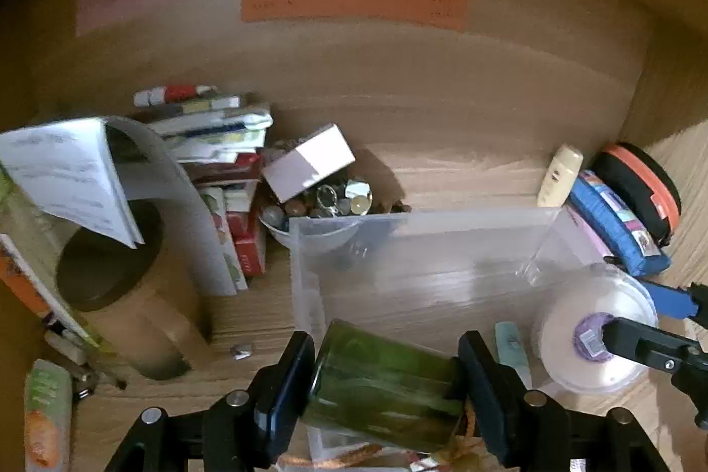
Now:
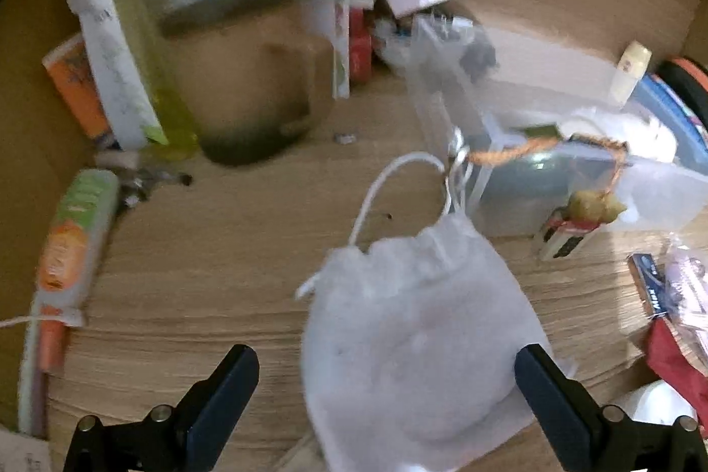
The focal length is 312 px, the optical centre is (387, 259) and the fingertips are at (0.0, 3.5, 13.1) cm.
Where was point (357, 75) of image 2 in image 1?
[251, 272]
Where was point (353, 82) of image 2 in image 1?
[250, 277]
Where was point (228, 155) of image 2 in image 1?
[147, 374]
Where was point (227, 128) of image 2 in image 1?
[137, 360]
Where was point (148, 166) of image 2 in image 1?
[90, 362]
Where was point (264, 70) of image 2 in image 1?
[151, 332]
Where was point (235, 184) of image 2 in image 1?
[157, 393]
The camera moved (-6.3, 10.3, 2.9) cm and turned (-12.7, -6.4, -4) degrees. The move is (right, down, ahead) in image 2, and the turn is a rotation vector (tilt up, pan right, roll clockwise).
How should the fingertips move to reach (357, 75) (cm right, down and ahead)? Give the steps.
In image 1: (251, 272)
Lens distortion: too large to triangulate
Depth: about 23.1 cm
Right of the camera: about -2.6 cm
Down from the camera: about -15.7 cm
From the fingertips = (right, down, depth) - fingertips = (-2.6, -15.7, 23.1) - (0.0, 3.5, 13.1) = (-2.6, -19.2, 10.0) cm
Between the fingers? no
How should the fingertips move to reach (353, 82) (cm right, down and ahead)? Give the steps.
In image 1: (250, 277)
Lens distortion: too large to triangulate
Depth: about 24.0 cm
Right of the camera: about -3.0 cm
Down from the camera: about -15.4 cm
From the fingertips = (right, down, depth) - fingertips = (-3.0, -15.4, 24.0) - (0.0, 3.5, 13.1) = (-3.0, -18.9, 10.9) cm
Between the fingers? no
